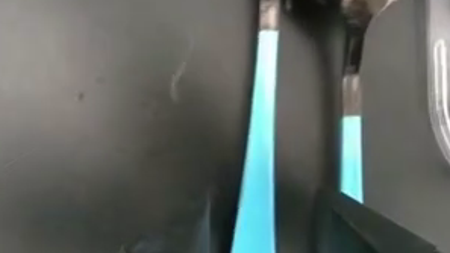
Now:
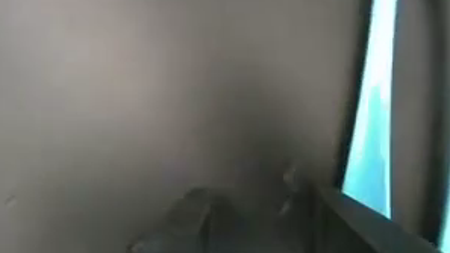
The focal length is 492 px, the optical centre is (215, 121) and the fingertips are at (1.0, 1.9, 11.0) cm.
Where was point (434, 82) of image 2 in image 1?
[322, 137]
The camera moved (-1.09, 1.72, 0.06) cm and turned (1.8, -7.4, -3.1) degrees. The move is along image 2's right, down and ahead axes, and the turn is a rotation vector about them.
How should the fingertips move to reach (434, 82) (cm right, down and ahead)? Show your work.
In image 1: (322, 137)
Lens distortion: small
Corrected for the turn = (322, 137) rotated by (-1.8, 7.4, 3.1) degrees = (390, 161)
Parallax in y = 161 − 82 = 79 px
Pixels from centre = 161 − 121 = 40 px
Depth = (focal length × move down − pixels from centre × move ahead) / parallax = (492 × 1.72 − 40 × 0.06) / 79 = (846.24 − 2.4) / 79 = 843.84 / 79 = 10.7 cm
Right of the camera = (x − centre x) × depth / focal length = (434 − 215) × 10.7 / 492 = 4.8 cm
Down from the camera = (y − centre y) × depth / focal length = (82 − 121) × 10.7 / 492 = -0.8 cm
Offset = (right, down, depth) − fingertips = (4.8, -0.8, 10.7) − (1.0, 1.9, 11.0) = (3.8, -2.7, -0.3) cm
Between the fingers? no
